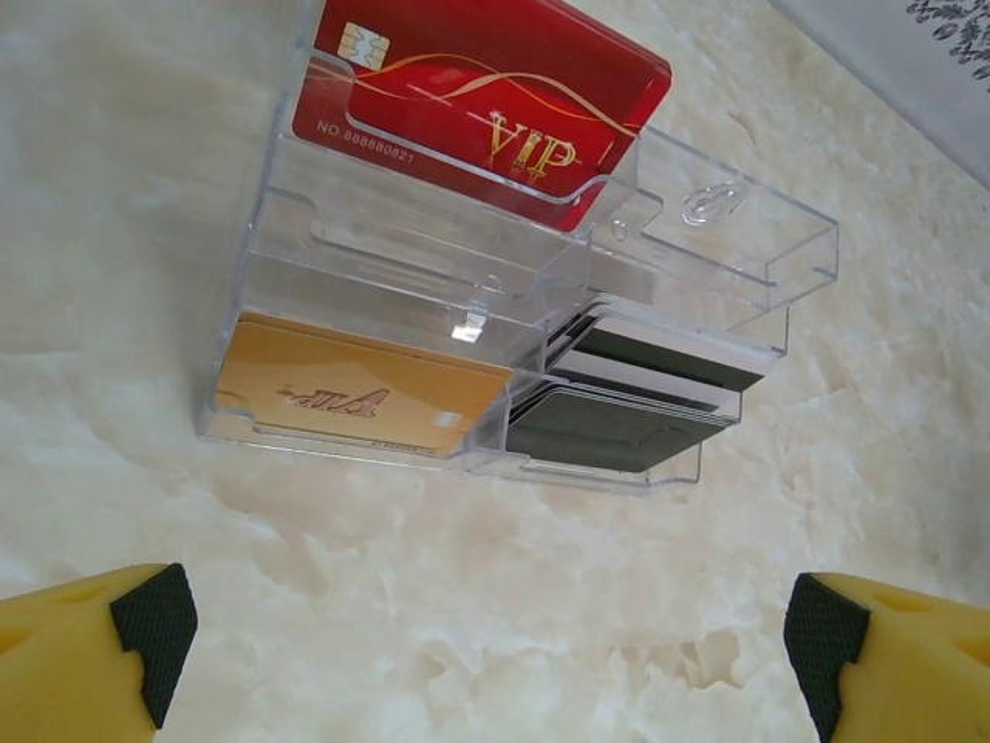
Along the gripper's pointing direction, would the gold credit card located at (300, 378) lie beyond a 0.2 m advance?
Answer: no
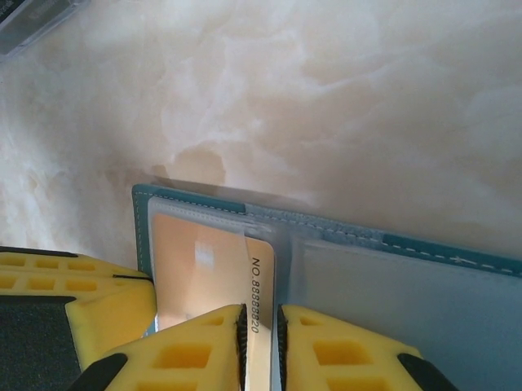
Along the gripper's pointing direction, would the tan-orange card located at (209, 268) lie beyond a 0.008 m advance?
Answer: yes
